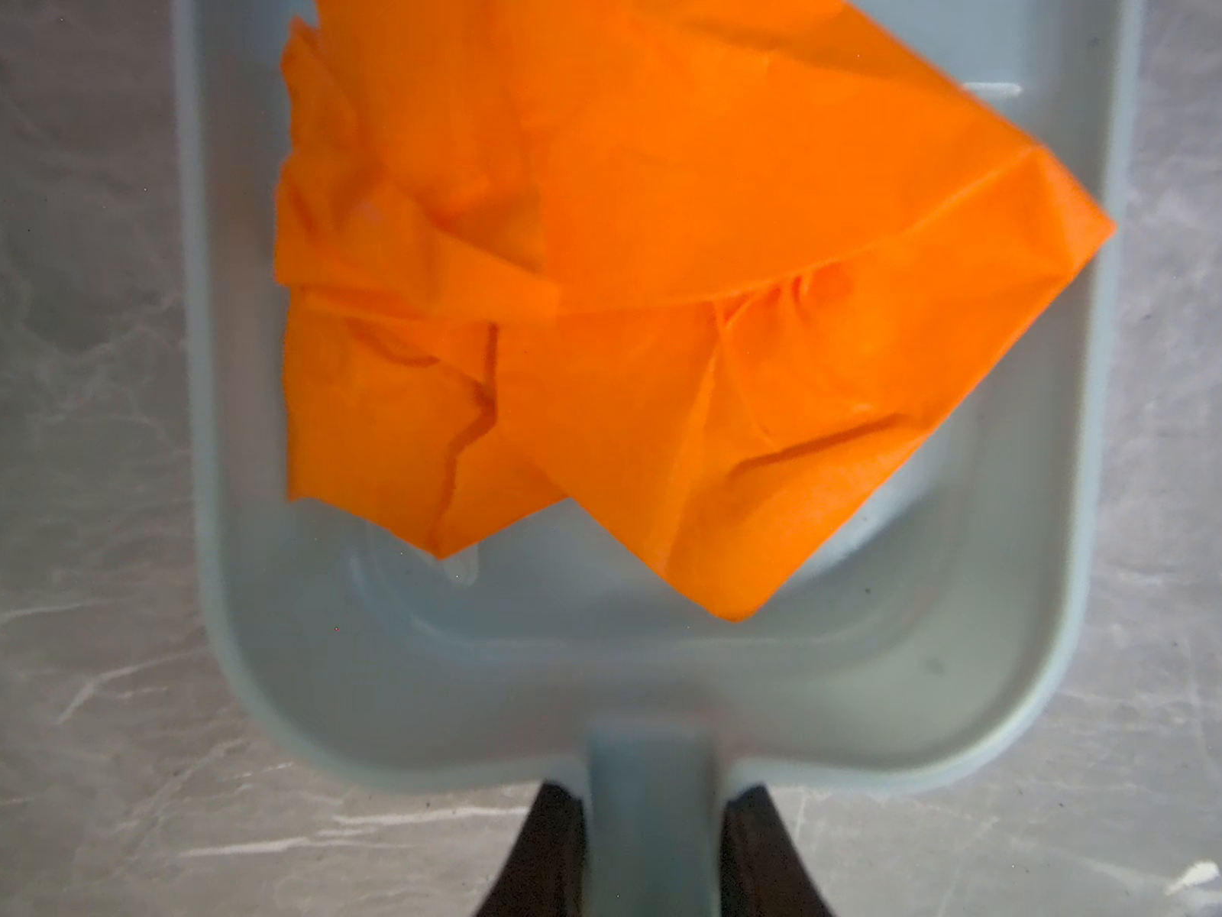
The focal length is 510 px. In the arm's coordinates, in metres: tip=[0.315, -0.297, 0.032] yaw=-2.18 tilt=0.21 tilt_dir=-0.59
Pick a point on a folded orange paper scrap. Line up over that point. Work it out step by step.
Folded orange paper scrap: pixel (651, 318)
Spot straight below the gripper: (648, 676)
Gap right in the picture ~ 0.001 m
Gap up in the picture ~ 0.072 m
Picture right, in the arm's axes = (cos(yaw), sin(yaw)) = (cos(-2.18), sin(-2.18)) = (-0.572, -0.820)
Picture up, in the arm's axes = (-sin(yaw), cos(yaw)) = (0.820, -0.572)
Move = gap right * picture right + gap up * picture up = 0.001 * (-0.572, -0.820) + 0.072 * (0.820, -0.572) = (0.058, -0.042) m
New position = tip + move = (0.315, -0.297) + (0.058, -0.042) = (0.373, -0.339) m
Distance to move = sqrt(0.058**2 + (-0.042)**2) = 0.072 m
Lined up to begin with (within 0.02 m)? 0.072 >= 0.02, so no
